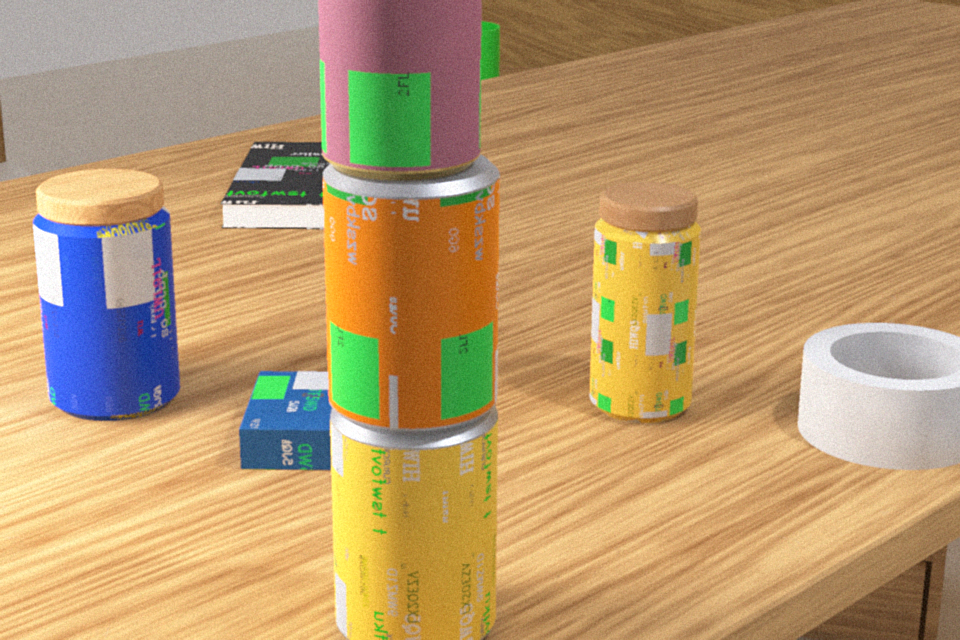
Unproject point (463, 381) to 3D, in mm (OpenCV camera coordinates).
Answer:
(-7, 26, 721)

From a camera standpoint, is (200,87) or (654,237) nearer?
(654,237)

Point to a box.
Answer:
(287,423)

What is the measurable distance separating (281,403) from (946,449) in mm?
373

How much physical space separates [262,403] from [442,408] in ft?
0.901

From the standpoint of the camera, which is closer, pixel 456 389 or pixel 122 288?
pixel 456 389

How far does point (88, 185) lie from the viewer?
0.992 m

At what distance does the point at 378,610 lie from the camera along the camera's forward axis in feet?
2.476

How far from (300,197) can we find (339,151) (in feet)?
2.260

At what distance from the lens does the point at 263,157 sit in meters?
1.494

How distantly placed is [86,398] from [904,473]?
46.9cm

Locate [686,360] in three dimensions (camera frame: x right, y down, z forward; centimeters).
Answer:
(12.1, 2.4, 100.5)

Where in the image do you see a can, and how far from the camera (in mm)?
(412, 299), 701 mm

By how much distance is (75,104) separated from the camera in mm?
5683

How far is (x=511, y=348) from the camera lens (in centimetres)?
112.5

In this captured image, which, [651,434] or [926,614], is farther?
[926,614]

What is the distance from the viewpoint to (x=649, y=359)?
992 mm

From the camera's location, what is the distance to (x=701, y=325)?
116.8 centimetres

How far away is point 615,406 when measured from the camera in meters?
1.008
